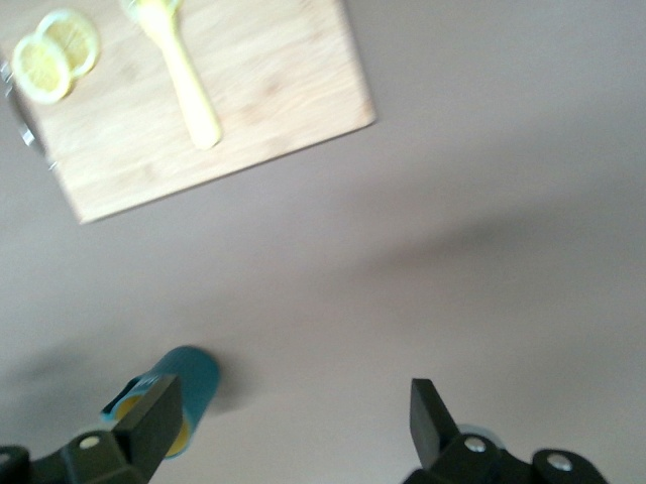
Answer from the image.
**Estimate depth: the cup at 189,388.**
Estimated at 40.9 centimeters.

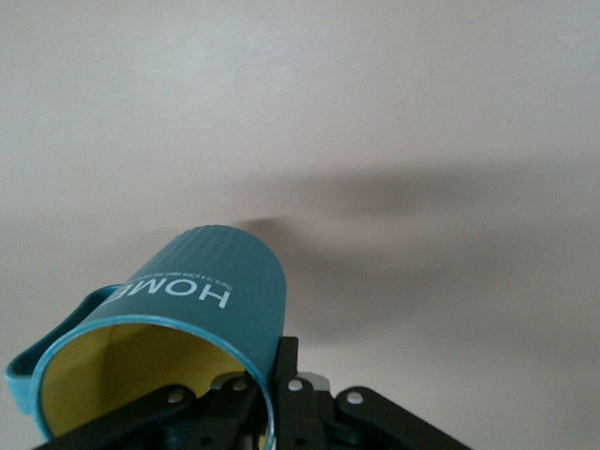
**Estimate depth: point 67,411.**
Estimated at 13.0 centimeters.

